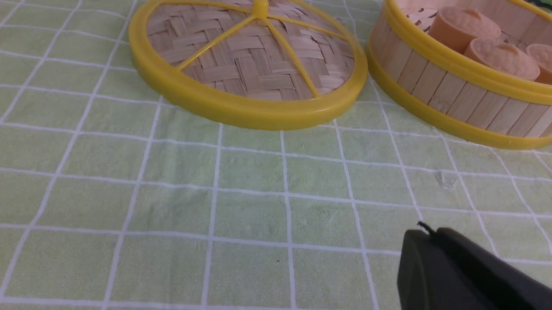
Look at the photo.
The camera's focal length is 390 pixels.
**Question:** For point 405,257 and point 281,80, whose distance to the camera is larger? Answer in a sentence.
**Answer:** It would be point 281,80.

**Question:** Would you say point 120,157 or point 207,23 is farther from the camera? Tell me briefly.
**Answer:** Farther: point 207,23

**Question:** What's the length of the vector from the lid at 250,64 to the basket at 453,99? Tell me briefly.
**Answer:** Close to 174 mm.

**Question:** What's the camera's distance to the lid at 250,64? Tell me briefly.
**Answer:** 314 mm or so.

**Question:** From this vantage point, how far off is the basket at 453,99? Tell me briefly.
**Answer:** Maybe 332 mm.

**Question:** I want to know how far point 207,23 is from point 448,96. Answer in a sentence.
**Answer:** It's about 214 mm.

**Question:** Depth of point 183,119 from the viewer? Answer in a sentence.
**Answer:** It's about 293 mm away.

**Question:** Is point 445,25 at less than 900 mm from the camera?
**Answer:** Yes

